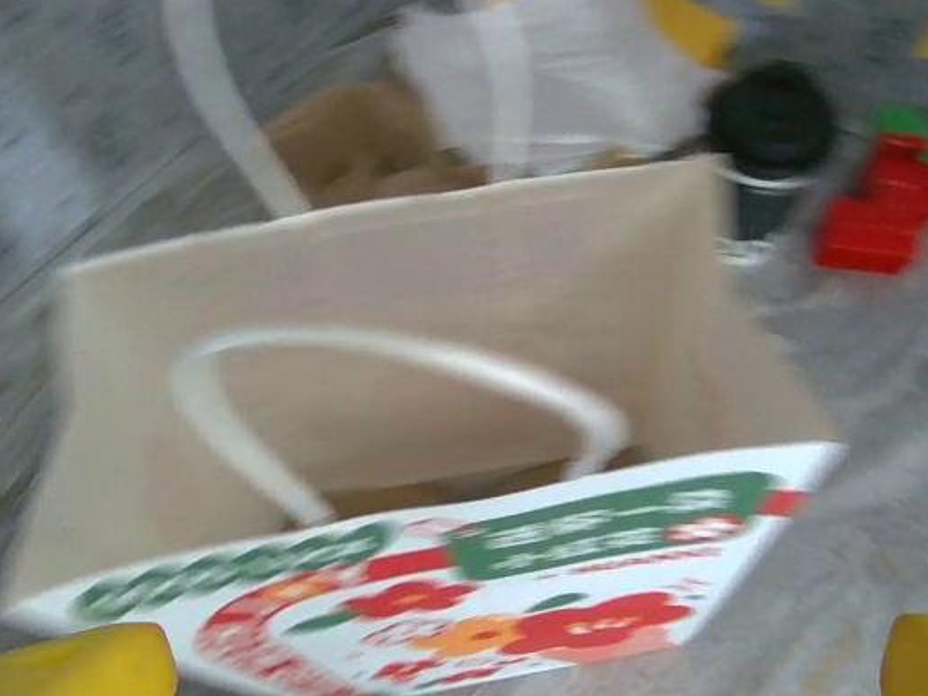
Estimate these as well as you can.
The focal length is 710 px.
Looking at a transparency of this image from its reverse side, is the black lid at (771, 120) to the left or right?
=> Left
Would it be wrong to say the gripper is to the right of the black lid in the wrist camera image?
=> Yes
